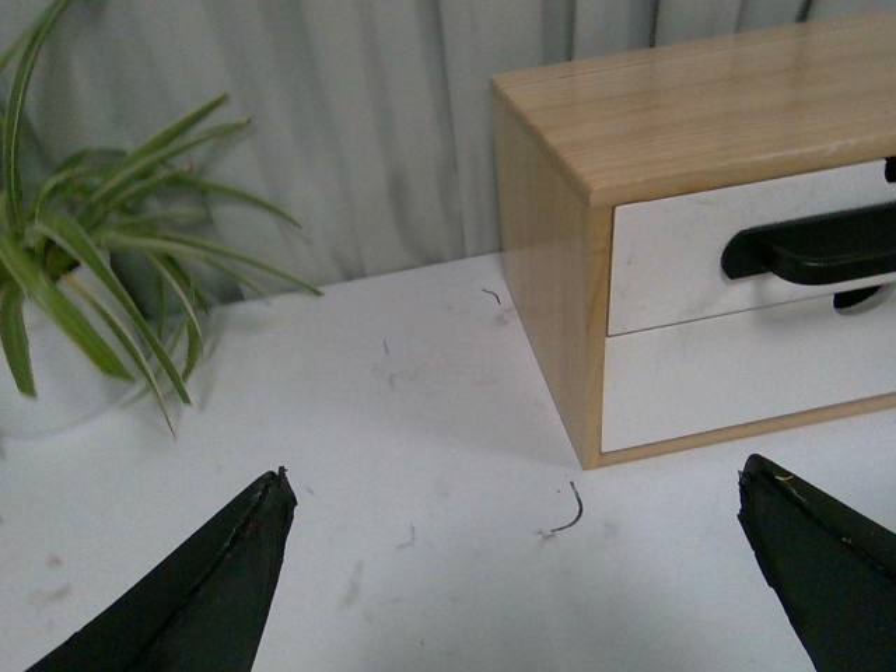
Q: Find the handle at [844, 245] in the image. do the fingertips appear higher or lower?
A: lower
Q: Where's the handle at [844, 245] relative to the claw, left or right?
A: right
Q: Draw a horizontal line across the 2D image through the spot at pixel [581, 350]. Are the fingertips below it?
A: yes
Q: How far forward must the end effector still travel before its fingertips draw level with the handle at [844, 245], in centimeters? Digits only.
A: 18.0
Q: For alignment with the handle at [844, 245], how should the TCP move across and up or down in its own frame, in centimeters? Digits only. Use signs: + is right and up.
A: [18.5, -2.4]
